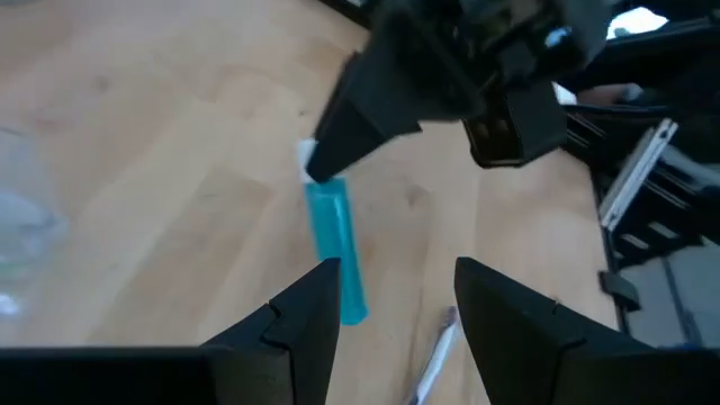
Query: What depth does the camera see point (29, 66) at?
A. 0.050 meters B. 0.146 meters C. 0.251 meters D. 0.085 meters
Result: C
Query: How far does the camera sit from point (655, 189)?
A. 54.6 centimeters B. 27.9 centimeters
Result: A
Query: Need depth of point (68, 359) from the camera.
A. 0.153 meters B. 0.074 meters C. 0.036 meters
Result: C
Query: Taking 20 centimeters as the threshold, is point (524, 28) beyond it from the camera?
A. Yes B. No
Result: B
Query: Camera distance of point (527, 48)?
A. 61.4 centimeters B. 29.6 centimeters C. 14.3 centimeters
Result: C
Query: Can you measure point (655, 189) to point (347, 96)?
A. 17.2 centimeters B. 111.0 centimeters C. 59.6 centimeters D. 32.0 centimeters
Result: C
